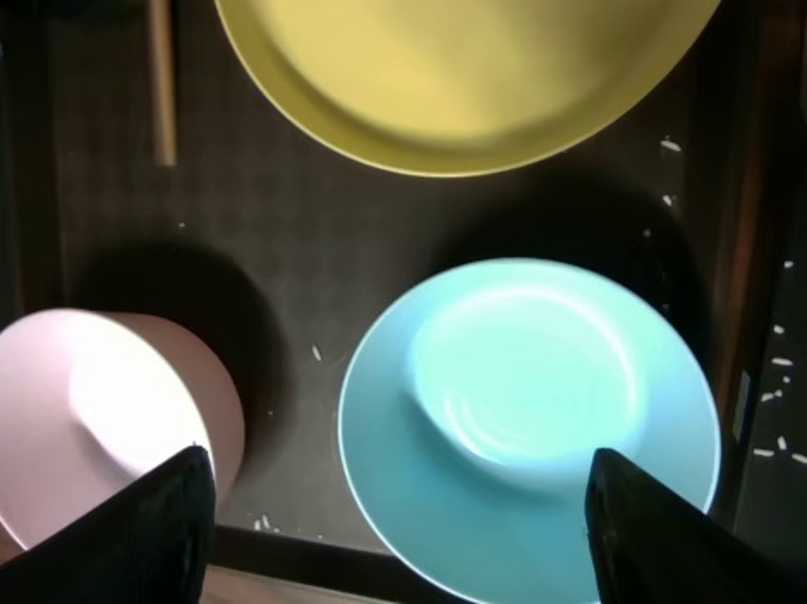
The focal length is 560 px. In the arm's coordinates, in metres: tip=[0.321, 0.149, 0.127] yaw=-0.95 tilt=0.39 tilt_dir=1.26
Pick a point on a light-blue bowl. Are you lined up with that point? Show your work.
Light-blue bowl: pixel (522, 369)
Spot straight below the gripper: (473, 343)
Gap right in the image: about 0.020 m
Gap up in the image: about -0.010 m
Image right, in the arm's axes = (cos(yaw), sin(yaw)) = (cos(-0.95), sin(-0.95)) = (0.582, -0.813)
Image up, in the arm's axes = (-sin(yaw), cos(yaw)) = (0.813, 0.582)
Move = gap right * image right + gap up * image up = 0.020 * (0.582, -0.813) + (-0.010) * (0.813, 0.582) = (0.004, -0.022) m
Goal = tip + move = (0.321, 0.149) + (0.004, -0.022) = (0.325, 0.127) m
Distance to move = sqrt(0.004^2 + (-0.022)^2) = 0.022 m
Lined up (within 0.02 m)? 0.022 >= 0.02, so no
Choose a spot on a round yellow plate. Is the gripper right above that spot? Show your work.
Round yellow plate: pixel (450, 81)
Spot straight below the gripper: (473, 343)
Gap right in the image: about -0.010 m
Gap up in the image: about 0.099 m
Image right, in the arm's axes = (cos(yaw), sin(yaw)) = (cos(-0.95), sin(-0.95)) = (0.582, -0.813)
Image up, in the arm's axes = (-sin(yaw), cos(yaw)) = (0.813, 0.582)
Move = gap right * image right + gap up * image up = -0.010 * (0.582, -0.813) + 0.099 * (0.813, 0.582) = (0.075, 0.066) m
Goal = tip + move = (0.321, 0.149) + (0.075, 0.066) = (0.396, 0.215) m
Distance to move = sqrt(0.075^2 + 0.066^2) = 0.100 m
Lined up (within 0.02 m)? 0.100 >= 0.02, so no
